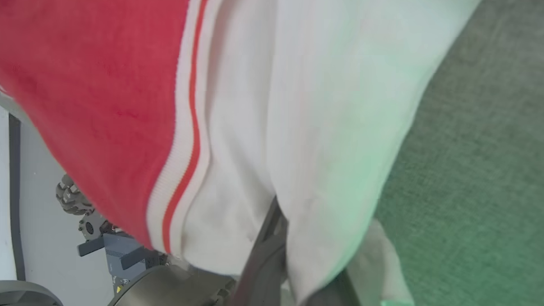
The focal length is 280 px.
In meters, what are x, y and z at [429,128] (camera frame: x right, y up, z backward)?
(0.041, 0.006, -0.070)

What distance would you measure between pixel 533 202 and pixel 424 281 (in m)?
0.039

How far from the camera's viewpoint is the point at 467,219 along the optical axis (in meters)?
0.074

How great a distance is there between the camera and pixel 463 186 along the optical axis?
0.236 feet

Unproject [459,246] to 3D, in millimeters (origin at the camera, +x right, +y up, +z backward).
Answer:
(54, -27, -77)

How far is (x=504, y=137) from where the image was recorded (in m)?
0.063

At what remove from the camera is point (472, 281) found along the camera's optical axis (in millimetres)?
78

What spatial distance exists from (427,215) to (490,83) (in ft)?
0.129

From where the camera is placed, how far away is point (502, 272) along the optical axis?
7.3 centimetres

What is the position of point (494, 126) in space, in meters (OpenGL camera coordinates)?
(0.053, 0.006, -0.063)

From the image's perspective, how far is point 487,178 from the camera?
68 mm

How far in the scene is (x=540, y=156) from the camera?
0.061 meters

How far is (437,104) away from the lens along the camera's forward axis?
0.067 metres

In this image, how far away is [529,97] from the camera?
0.190ft

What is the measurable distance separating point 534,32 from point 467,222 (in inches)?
1.94

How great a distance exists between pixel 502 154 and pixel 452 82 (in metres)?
0.022
